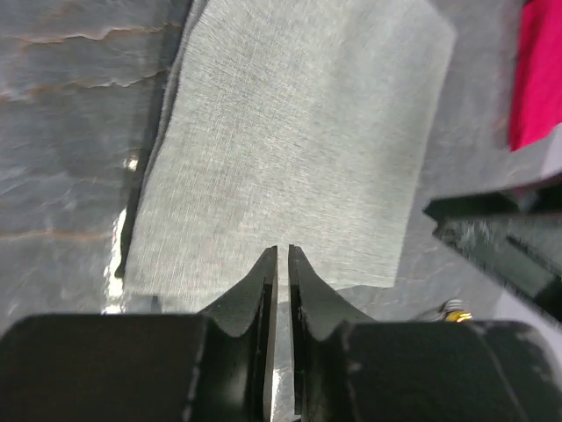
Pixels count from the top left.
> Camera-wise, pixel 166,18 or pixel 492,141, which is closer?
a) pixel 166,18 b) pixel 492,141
a
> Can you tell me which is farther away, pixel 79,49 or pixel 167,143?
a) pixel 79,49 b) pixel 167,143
b
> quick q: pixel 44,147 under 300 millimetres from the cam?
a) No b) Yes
b
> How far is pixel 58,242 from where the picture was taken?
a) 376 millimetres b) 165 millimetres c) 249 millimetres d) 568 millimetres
b
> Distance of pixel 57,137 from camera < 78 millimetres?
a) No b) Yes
a
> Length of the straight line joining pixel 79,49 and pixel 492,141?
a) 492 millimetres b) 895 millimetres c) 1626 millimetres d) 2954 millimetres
a
